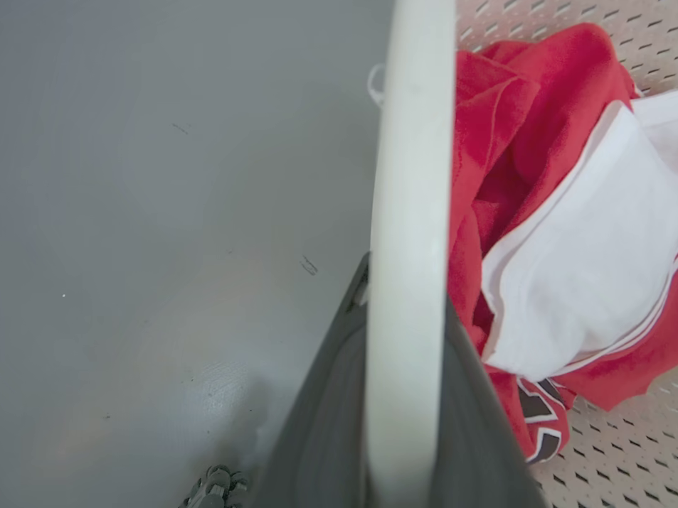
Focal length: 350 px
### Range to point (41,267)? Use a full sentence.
Measured from the camera, point (41,267) is 35.0 cm away.

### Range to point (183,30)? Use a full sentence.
Measured from the camera, point (183,30) is 36.6 cm away.

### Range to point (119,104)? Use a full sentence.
Measured from the camera, point (119,104) is 36.3 cm away.

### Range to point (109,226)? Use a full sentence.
Measured from the camera, point (109,226) is 36.0 cm away.

